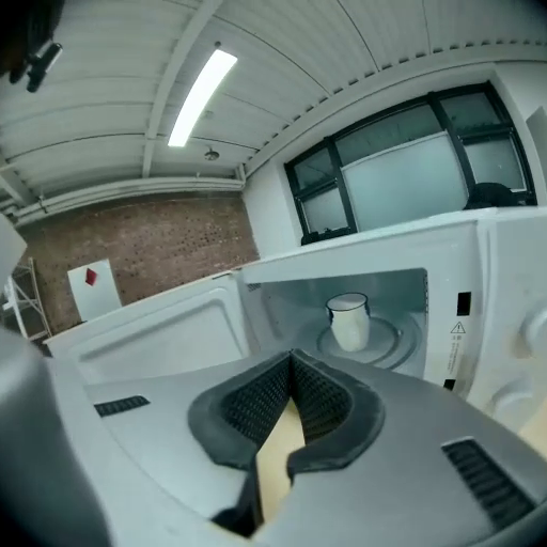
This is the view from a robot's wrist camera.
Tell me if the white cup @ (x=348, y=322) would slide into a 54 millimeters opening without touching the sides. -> No
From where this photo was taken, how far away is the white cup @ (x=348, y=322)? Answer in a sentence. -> The range from the camera to the white cup @ (x=348, y=322) is 27.0 centimeters.
